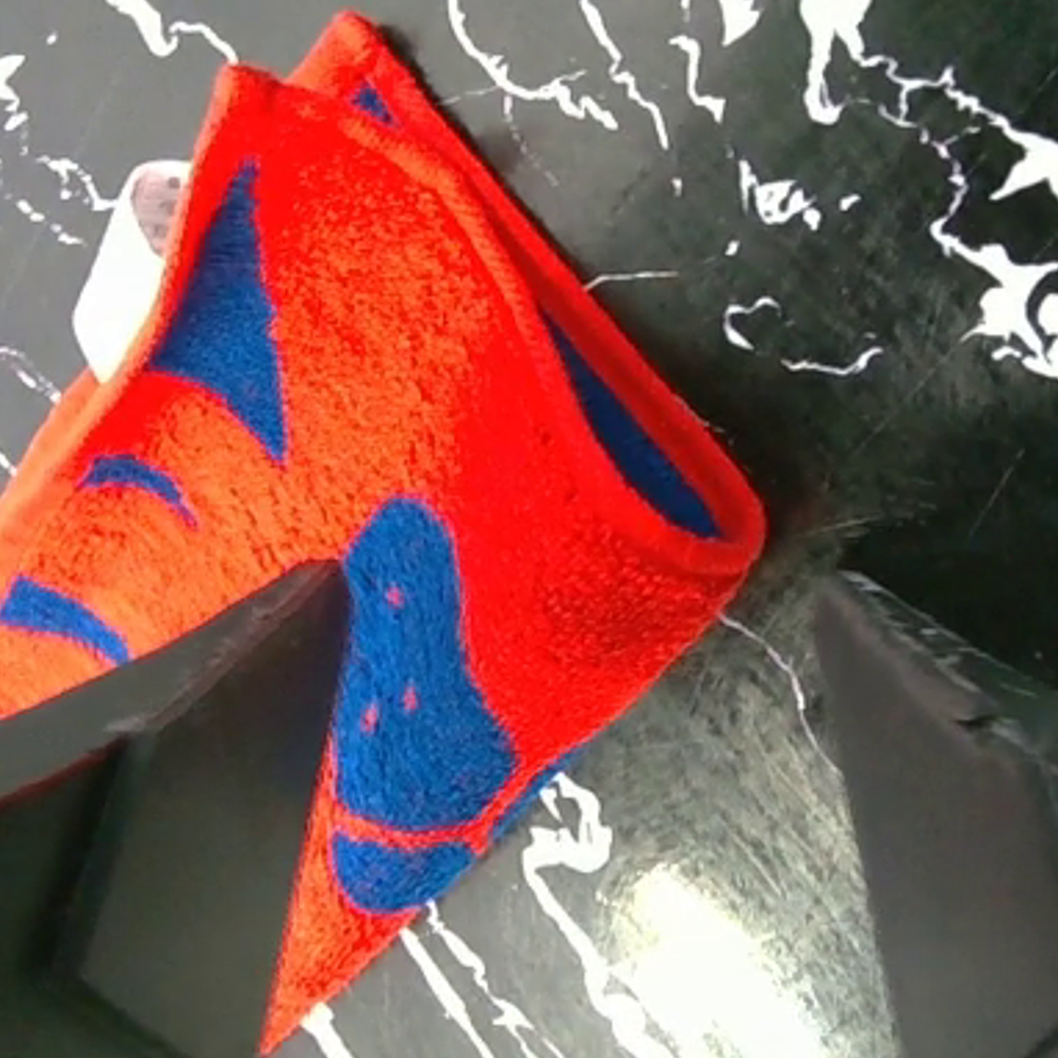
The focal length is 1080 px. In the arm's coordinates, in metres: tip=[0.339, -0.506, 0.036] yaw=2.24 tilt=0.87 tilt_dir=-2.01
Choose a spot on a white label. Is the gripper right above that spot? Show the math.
White label: at (114, 303)
Spot straight below the gripper: (583, 593)
Error right in the picture ≈ -0.092 m
Error up in the picture ≈ 0.041 m
Picture right, in the arm's axes = (cos(yaw), sin(yaw)) = (cos(2.24), sin(2.24)) = (-0.620, 0.784)
Picture up, in the arm's axes = (-sin(yaw), cos(yaw)) = (-0.784, -0.620)
Move = error right × picture right + error up × picture up = -0.092 × (-0.620, 0.784) + 0.041 × (-0.784, -0.620) = (0.025, -0.098) m
Target = tip + move = (0.339, -0.506) + (0.025, -0.098) = (0.364, -0.604) m
Length of the move = √(0.025² + (-0.098)²) = 0.101 m
Lined up (within 0.02 m)? 0.101 ≥ 0.02, so no
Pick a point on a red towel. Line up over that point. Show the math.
Red towel: at (375, 380)
Spot straight below the gripper: (583, 593)
Error right in the picture ≈ -0.047 m
Error up in the picture ≈ 0.028 m
Picture right, in the arm's axes = (cos(yaw), sin(yaw)) = (cos(2.24), sin(2.24)) = (-0.620, 0.784)
Picture up, in the arm's axes = (-sin(yaw), cos(yaw)) = (-0.784, -0.620)
Move = error right × picture right + error up × picture up = -0.047 × (-0.620, 0.784) + 0.028 × (-0.784, -0.620) = (0.007, -0.054) m
Target = tip + move = (0.339, -0.506) + (0.007, -0.054) = (0.346, -0.560) m
Length of the move = √(0.007² + (-0.054)²) = 0.054 m
Lined up to begin with (within 0.02 m)? 0.054 ≥ 0.02, so no
